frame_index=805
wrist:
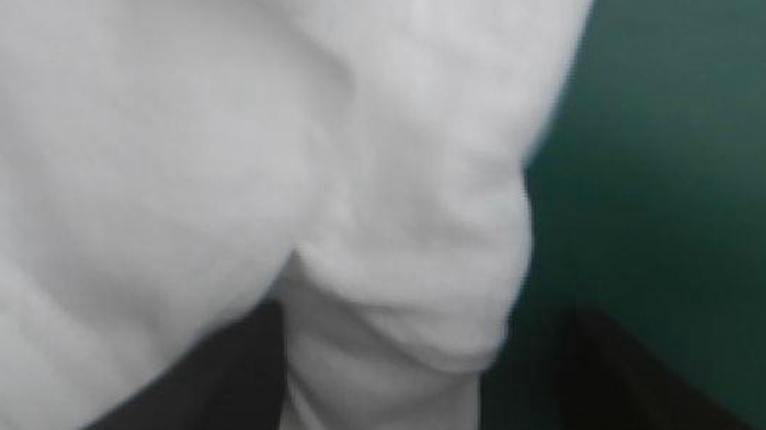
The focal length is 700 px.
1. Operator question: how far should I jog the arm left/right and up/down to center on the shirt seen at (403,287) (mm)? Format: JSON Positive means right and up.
{"right_mm": -3, "up_mm": 15}
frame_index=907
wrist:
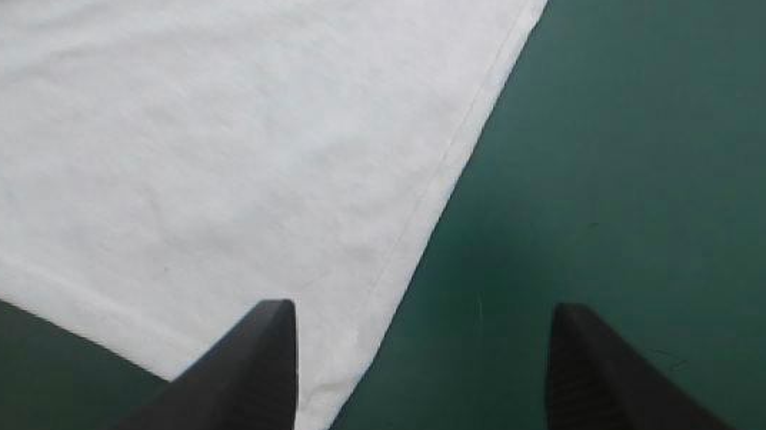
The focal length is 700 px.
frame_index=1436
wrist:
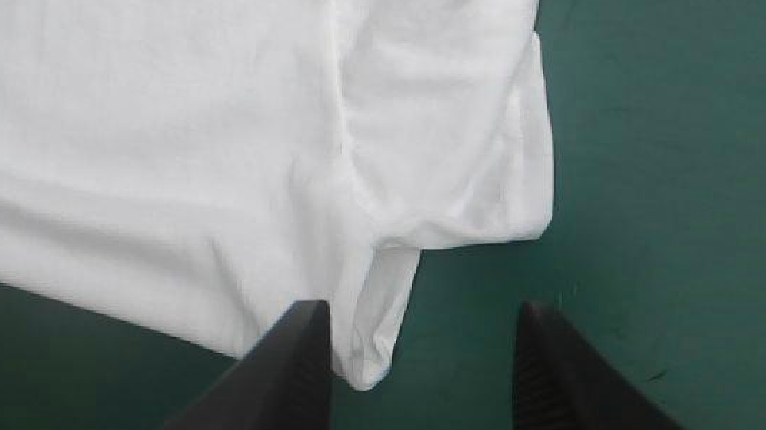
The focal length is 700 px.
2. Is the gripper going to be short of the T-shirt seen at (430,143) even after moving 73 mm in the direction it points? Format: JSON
{"result": true}
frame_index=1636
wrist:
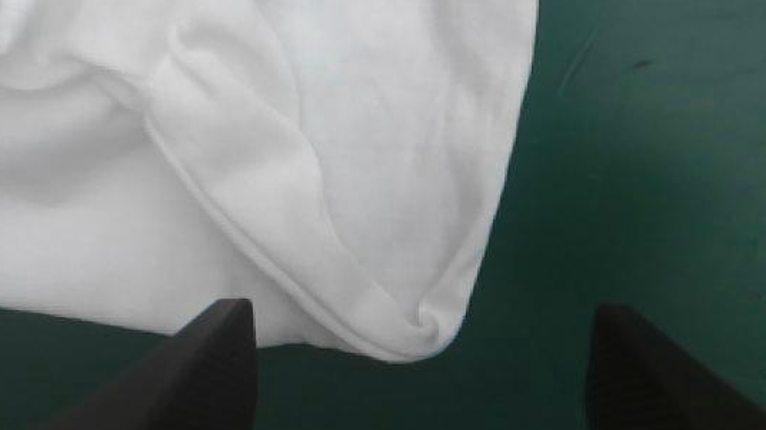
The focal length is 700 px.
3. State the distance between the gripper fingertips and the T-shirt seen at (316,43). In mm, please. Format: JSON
{"result_mm": 68}
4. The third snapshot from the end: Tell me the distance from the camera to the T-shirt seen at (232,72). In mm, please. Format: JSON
{"result_mm": 302}
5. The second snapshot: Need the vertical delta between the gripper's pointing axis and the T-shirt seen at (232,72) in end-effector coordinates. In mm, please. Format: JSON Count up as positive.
{"up_mm": 4}
